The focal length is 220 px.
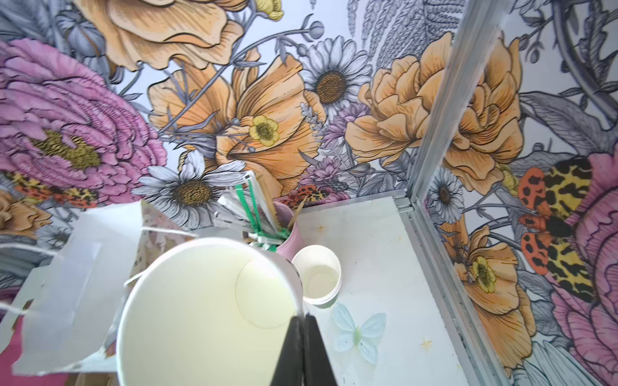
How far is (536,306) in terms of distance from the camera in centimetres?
31.1

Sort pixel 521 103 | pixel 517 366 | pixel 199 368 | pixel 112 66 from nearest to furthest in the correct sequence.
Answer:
pixel 199 368
pixel 521 103
pixel 112 66
pixel 517 366

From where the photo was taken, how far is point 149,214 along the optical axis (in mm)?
341

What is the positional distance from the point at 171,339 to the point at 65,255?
349 millimetres

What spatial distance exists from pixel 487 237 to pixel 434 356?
0.221 meters

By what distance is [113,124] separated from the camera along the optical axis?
38.5cm

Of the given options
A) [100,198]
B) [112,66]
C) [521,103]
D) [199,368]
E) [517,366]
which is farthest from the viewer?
[100,198]

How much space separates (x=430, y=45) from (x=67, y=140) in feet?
2.123

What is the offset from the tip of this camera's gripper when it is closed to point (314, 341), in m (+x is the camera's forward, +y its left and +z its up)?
(-0.018, -0.005, 0.005)

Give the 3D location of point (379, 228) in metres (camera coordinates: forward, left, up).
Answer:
(0.535, -0.189, -0.057)

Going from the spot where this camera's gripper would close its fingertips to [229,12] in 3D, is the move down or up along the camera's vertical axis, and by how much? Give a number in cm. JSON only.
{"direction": "up", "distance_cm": 28.7}

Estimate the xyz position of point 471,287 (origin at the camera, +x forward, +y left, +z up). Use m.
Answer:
(0.451, -0.352, -0.162)

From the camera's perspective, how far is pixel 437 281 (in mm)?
470

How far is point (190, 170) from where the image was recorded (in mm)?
481

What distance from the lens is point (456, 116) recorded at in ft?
1.304

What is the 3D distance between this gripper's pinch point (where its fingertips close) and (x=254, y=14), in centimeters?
35.2

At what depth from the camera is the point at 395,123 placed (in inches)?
17.33

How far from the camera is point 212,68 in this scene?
0.332m

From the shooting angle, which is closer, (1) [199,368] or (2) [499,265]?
(1) [199,368]

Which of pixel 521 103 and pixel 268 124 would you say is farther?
pixel 268 124

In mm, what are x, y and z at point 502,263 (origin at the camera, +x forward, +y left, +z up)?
(359, -333, -93)

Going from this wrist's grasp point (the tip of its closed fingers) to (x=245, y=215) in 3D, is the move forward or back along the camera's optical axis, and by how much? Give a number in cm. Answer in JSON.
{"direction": "forward", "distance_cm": 32.4}

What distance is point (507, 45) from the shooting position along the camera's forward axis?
288 mm

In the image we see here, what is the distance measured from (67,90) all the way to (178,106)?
0.515 ft

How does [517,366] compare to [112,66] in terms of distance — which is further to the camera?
[517,366]

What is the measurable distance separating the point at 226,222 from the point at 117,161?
27.8 cm

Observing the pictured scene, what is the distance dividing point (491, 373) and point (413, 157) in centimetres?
41.9
